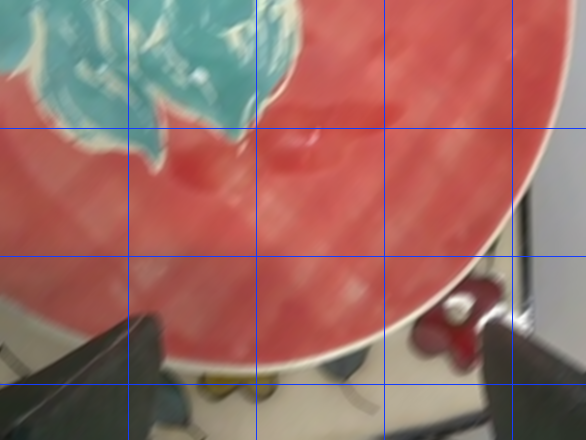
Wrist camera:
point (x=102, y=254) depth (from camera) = 0.172 m
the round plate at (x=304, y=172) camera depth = 0.203 m
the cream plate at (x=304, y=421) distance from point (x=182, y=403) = 0.044 m
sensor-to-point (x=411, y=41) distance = 0.216 m
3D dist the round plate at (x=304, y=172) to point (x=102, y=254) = 0.063 m
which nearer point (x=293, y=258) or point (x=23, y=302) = point (x=23, y=302)
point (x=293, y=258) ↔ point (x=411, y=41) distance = 0.077 m
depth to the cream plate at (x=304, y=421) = 0.219 m
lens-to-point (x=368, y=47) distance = 0.212 m
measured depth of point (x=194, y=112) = 0.190 m
